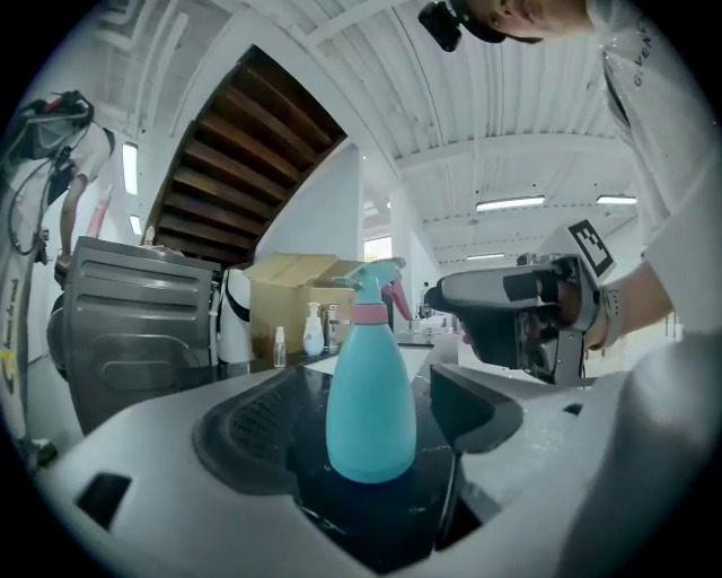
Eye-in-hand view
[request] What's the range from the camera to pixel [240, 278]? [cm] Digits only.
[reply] 115.0
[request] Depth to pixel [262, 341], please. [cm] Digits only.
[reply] 76.2
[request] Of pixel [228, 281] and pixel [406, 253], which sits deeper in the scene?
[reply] pixel [406, 253]
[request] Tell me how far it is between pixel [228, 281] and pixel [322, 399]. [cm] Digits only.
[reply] 140.5
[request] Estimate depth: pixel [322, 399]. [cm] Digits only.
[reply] 24.7
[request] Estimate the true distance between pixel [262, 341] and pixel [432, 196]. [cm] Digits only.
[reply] 311.1
